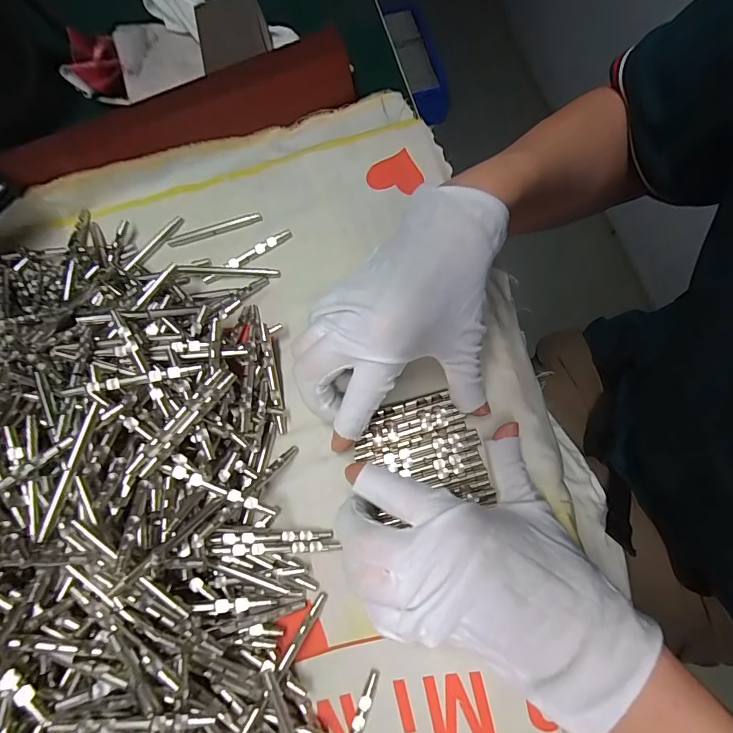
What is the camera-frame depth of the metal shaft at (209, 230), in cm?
28.3
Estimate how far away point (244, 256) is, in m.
0.273
